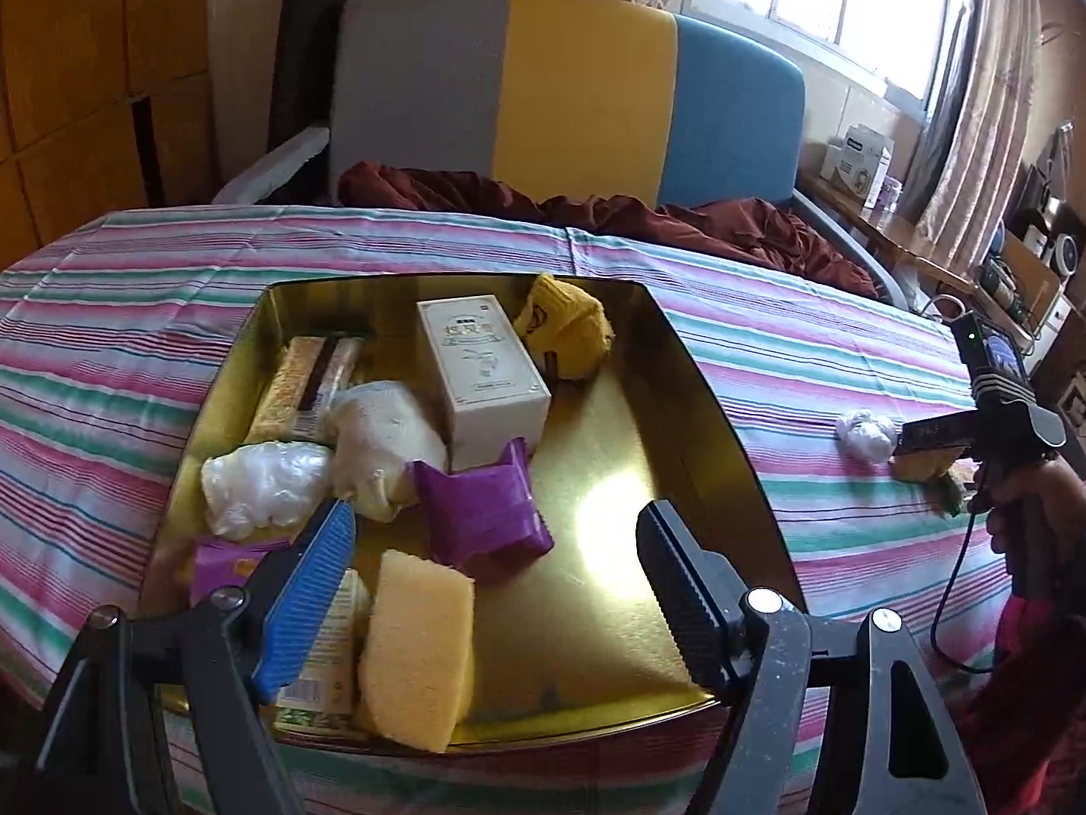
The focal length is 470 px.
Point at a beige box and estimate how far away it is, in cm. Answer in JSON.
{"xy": [494, 393], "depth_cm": 23.3}
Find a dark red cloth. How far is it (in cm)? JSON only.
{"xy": [750, 230], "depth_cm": 62.5}
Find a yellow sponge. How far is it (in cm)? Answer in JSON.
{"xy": [414, 663], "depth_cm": 12.5}
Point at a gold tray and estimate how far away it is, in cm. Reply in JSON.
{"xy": [578, 656], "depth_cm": 18.5}
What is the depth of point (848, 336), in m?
0.437
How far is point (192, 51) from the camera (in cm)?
84.0
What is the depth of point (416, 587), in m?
0.145
